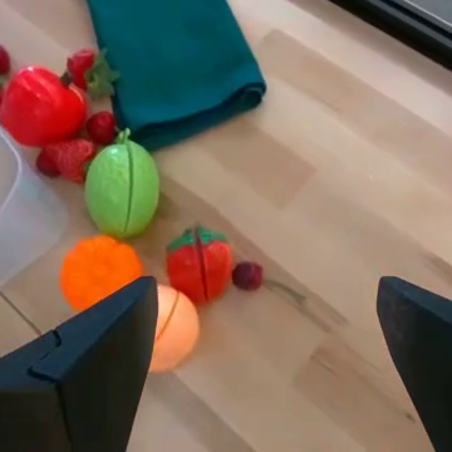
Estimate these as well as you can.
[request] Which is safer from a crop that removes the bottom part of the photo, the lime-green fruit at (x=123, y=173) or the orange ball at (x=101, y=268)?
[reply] The lime-green fruit
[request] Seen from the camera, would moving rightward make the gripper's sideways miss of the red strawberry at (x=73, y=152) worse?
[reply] Yes
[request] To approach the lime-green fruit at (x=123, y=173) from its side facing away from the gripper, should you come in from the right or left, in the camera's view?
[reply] Left
